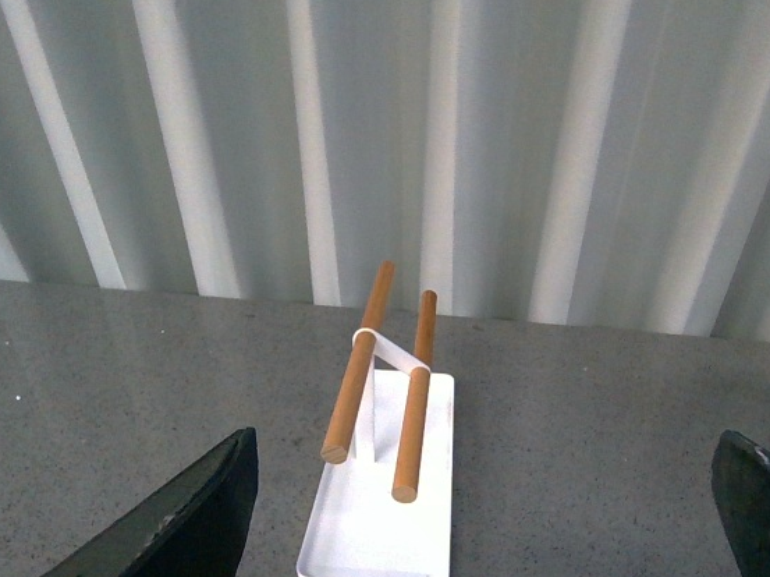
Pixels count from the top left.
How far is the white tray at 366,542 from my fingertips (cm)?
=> 34.4 centimetres.
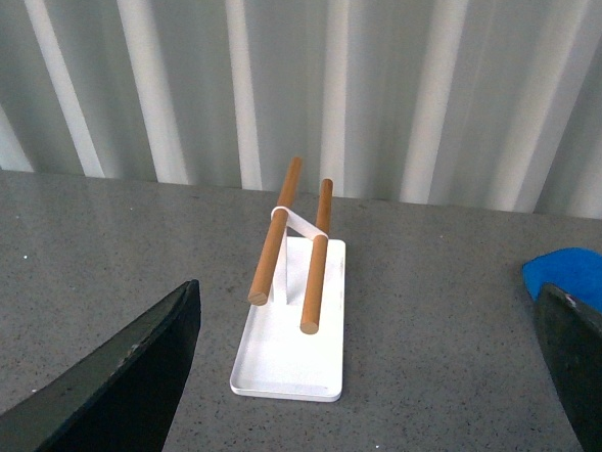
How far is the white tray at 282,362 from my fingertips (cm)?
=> 34.5 centimetres.
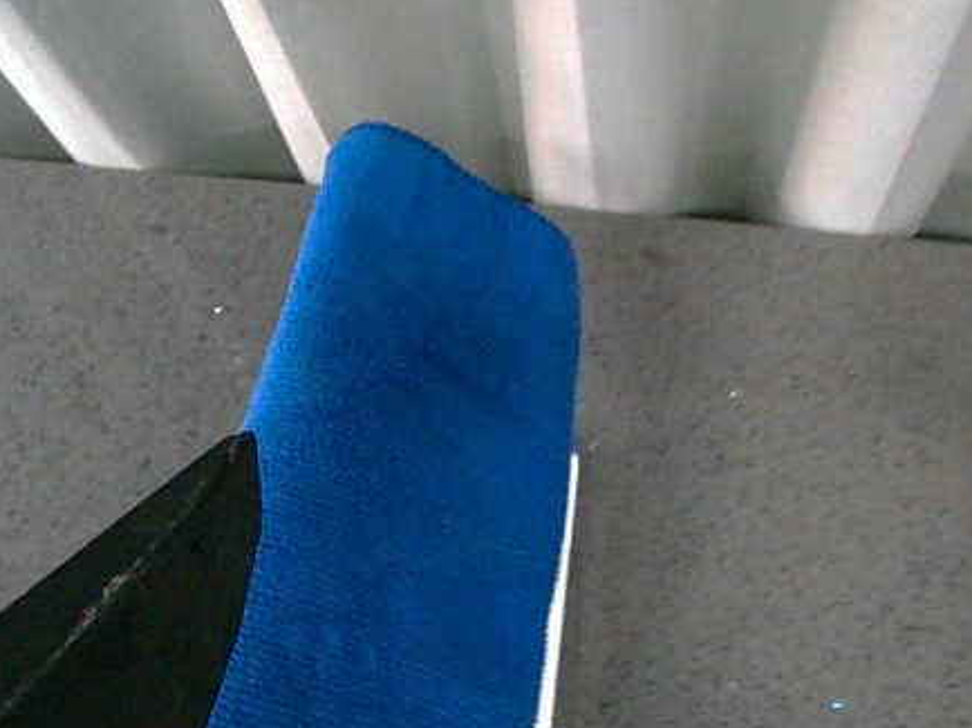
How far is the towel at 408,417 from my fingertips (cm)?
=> 17.9 centimetres.
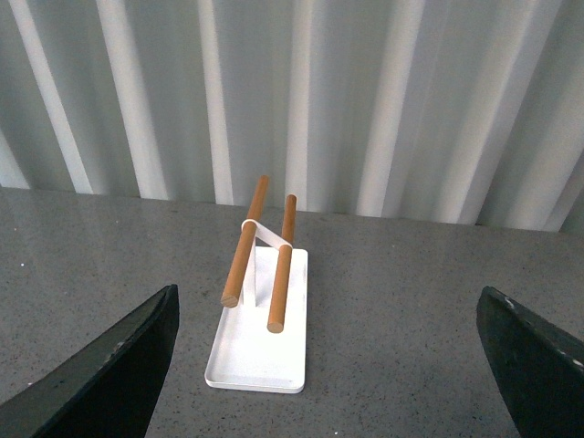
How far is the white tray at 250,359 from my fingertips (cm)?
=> 34.5 centimetres.
